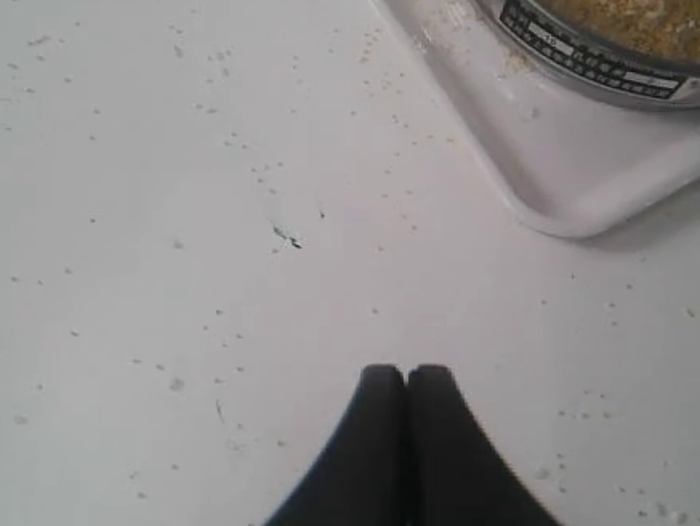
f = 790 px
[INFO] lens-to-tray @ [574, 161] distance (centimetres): 31.9
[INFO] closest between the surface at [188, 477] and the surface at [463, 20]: surface at [188, 477]
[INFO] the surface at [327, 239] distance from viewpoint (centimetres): 31.1
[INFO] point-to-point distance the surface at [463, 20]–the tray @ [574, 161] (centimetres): 7.9
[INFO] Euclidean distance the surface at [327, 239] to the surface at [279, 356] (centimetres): 4.9
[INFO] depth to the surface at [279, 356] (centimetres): 29.7
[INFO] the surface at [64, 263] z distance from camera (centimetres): 30.7
